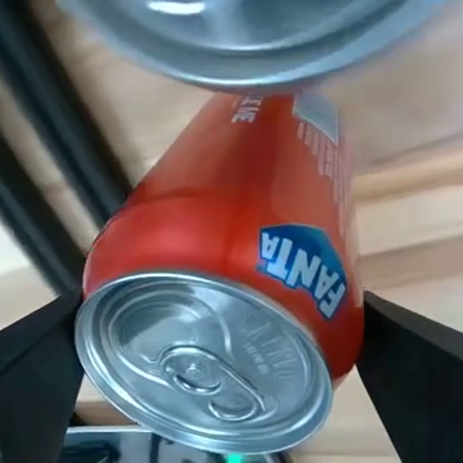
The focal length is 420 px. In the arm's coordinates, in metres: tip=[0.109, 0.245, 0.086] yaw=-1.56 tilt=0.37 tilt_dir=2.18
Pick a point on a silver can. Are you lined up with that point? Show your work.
Silver can: at (237, 32)
Going straight down, the gripper lands at: (220, 308)
Gap right in the image ≈ 0.006 m
Gap up in the image ≈ 0.068 m
Image right, in the arm's axes = (cos(yaw), sin(yaw)) = (cos(-1.56), sin(-1.56)) = (0.011, -1.000)
Image up, in the arm's axes = (-sin(yaw), cos(yaw)) = (1.000, 0.011)
Move = gap right × image right + gap up × image up = 0.006 × (0.011, -1.000) + 0.068 × (1.000, 0.011) = (0.068, -0.005) m
Goal = tip + move = (0.109, 0.245) + (0.068, -0.005) = (0.177, 0.240) m
Length of the move = √(0.068² + (-0.005)²) = 0.068 m
Lined up (within 0.02 m)? 0.068 ≥ 0.02, so no
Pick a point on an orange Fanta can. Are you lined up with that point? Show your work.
Orange Fanta can: at (225, 320)
Going straight down, the gripper lands at: (220, 308)
Gap right in the image ≈ 0.006 m
Gap up in the image ≈ 0.019 m (measured in the arm's xy plane; from this camera angle, the point appears below the landing spot)
Image right, in the arm's axes = (cos(yaw), sin(yaw)) = (cos(-1.56), sin(-1.56)) = (0.011, -1.000)
Image up, in the arm's axes = (-sin(yaw), cos(yaw)) = (1.000, 0.011)
Move = gap right × image right + gap up × image up = 0.006 × (0.011, -1.000) + 0.019 × (1.000, 0.011) = (0.019, -0.006) m
Goal = tip + move = (0.109, 0.245) + (0.019, -0.006) = (0.128, 0.239) m
Length of the move = √(0.019² + (-0.006)²) = 0.01992 m
Lined up (within 0.02 m)? 0.01992 < 0.02, so yes
